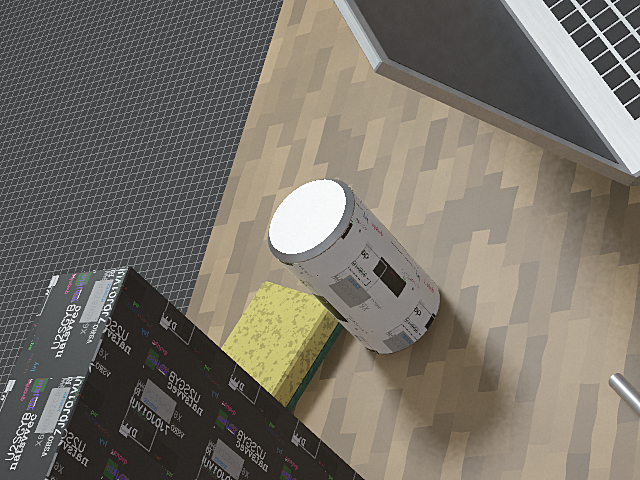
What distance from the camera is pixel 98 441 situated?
0.79 meters

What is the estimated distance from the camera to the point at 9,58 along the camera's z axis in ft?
10.19

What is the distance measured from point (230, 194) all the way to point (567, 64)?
30.1 centimetres

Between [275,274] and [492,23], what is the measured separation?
0.807 feet

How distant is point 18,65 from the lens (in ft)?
10.08

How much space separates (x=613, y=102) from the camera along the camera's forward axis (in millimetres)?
1140

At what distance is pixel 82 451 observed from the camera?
784 mm

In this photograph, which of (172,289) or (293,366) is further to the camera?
(172,289)

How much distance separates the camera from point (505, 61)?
1.13 m

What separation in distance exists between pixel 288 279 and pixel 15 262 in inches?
60.98

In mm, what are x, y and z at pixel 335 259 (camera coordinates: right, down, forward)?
(10, 12, 1057)

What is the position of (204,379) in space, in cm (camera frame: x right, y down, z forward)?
(-6.0, 7.2, 86.0)

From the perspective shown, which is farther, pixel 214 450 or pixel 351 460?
pixel 351 460

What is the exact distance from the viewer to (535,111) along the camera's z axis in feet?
3.53

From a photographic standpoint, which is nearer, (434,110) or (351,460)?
(351,460)

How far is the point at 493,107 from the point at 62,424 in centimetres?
38.0

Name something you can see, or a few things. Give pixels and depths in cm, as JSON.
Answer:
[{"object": "can", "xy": [353, 266], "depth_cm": 106.5}]

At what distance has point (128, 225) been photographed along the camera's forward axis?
2.60 m
